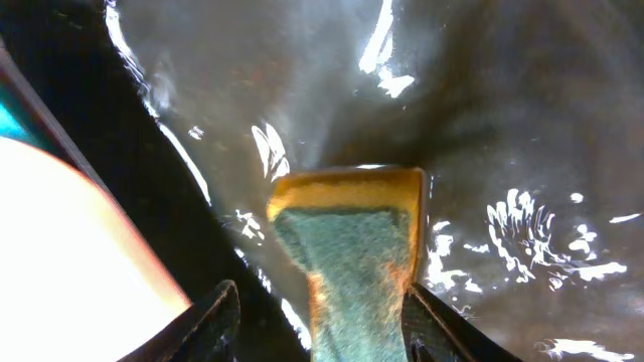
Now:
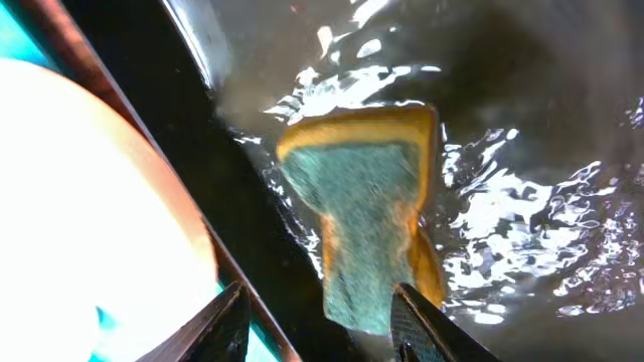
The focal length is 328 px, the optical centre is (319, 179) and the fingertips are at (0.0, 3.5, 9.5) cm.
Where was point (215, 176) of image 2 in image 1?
[190, 248]
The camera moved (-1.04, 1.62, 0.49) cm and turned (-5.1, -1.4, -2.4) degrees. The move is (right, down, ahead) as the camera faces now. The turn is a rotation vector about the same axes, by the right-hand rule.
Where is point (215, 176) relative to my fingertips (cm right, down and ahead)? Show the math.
In image 1: (190, 248)
Lens distortion: small
Corrected for the turn = (190, 248) rotated by (5.1, 1.4, 2.4) degrees = (199, 212)
Disparity in y = 212 - 176 = 36 px
Pixels from centre = 212 - 179 = 33 px
Depth = (focal length * move down - pixels from centre * move ahead) / disparity = (328 * 1.62 - 33 * 0.49) / 36 = (531.36 - 16.17) / 36 = 515.19 / 36 = 14.3 cm
Right of the camera = (x - centre x) * depth / focal length = (215 - 319) * 14.3 / 328 = -4.5 cm
Down from the camera = (y - centre y) * depth / focal length = (176 - 179) * 14.3 / 328 = -0.1 cm
Offset = (right, down, depth) - fingertips = (-4.5, -0.1, 14.3) - (0.0, 3.5, 9.5) = (-4.5, -3.6, 4.8) cm
Between the fingers? no
